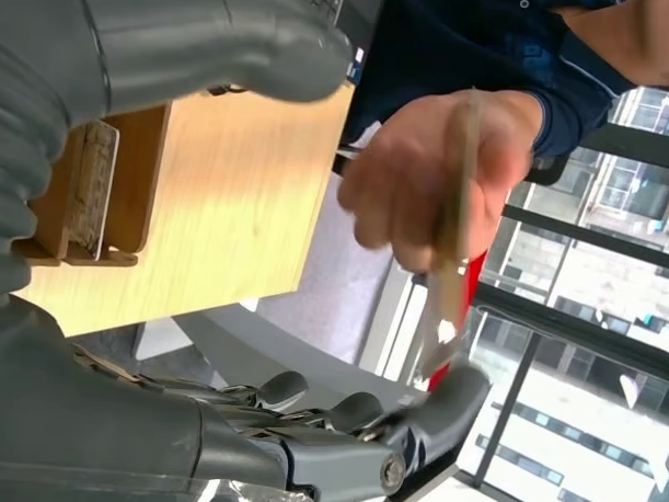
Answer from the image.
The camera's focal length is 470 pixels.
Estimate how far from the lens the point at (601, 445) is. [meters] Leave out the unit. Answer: 3.07
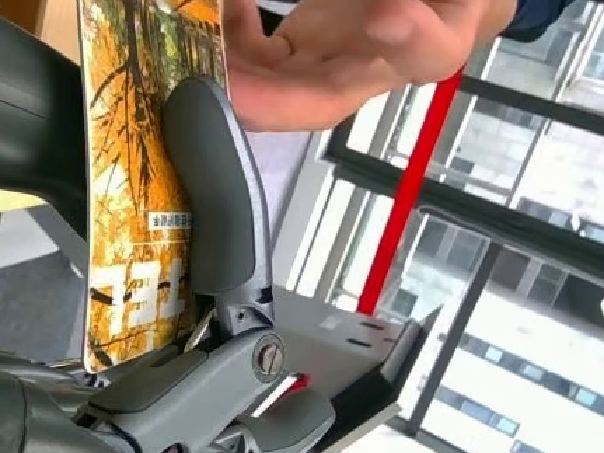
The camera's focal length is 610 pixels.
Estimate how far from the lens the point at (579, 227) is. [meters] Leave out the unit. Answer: 3.36
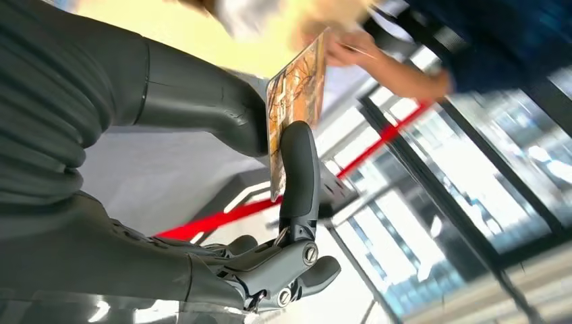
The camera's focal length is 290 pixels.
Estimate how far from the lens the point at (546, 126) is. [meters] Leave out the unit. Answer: 2.69
